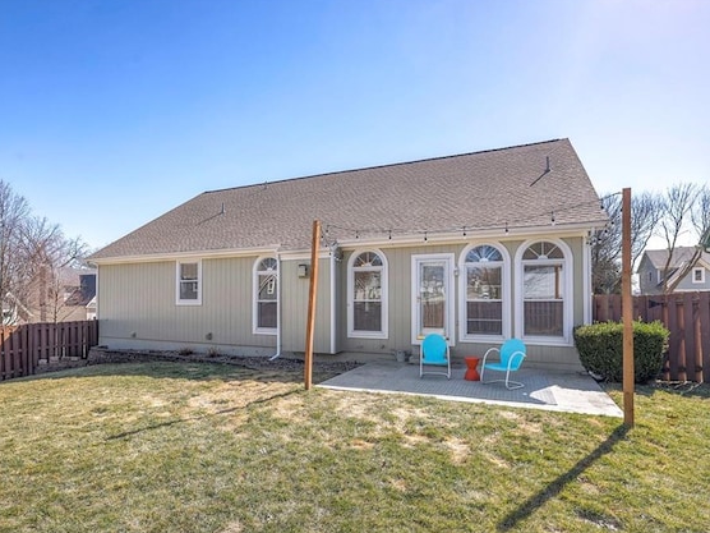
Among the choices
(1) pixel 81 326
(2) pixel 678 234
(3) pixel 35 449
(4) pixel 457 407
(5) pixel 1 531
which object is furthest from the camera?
(2) pixel 678 234

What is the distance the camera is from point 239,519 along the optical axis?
2958 millimetres

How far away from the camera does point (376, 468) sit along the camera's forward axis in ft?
12.3

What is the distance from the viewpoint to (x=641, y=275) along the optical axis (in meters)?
37.7

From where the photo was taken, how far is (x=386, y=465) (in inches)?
150

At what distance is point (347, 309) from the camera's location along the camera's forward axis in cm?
988

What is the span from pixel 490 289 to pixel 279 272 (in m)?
5.18

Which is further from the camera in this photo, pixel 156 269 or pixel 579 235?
pixel 156 269

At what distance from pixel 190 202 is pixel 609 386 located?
14712mm

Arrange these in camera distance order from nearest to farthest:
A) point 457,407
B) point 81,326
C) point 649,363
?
point 457,407
point 649,363
point 81,326

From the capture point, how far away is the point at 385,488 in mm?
3390

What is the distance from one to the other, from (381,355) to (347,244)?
2771 mm

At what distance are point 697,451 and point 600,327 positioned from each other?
10.6ft

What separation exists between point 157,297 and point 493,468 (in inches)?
445

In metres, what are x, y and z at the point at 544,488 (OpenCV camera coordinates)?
(1.57, 1.85, 3.40)

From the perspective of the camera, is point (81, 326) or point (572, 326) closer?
point (572, 326)

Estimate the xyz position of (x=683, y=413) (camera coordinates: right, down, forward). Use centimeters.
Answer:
(436, 195, 547)

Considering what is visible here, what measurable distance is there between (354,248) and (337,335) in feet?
7.10

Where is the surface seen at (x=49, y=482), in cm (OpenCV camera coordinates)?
(-274, 193, 352)

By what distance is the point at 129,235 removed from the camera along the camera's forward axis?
1413 cm

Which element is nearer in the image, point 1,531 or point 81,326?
point 1,531

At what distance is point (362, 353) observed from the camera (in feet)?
31.8

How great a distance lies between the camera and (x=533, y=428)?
474 centimetres
